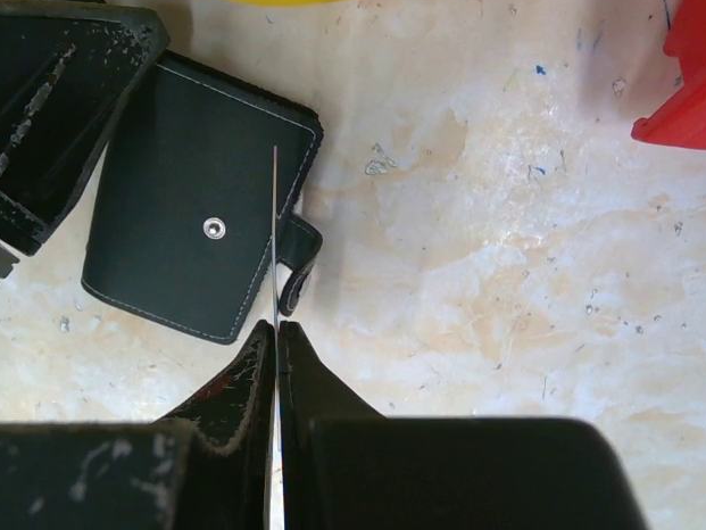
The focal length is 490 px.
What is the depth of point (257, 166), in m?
0.18
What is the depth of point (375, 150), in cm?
18.4
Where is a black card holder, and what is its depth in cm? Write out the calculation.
Pixel: (175, 229)
Endpoints: (164, 325), (256, 87)
Apparent size = sqrt((256 - 164)^2 + (325 - 87)^2) = 255 px
Physical size ≈ 10.5 cm
Depth = focal length * physical size / apparent size = 490 * 10.5 / 255 = 20.2 cm
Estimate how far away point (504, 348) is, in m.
0.21
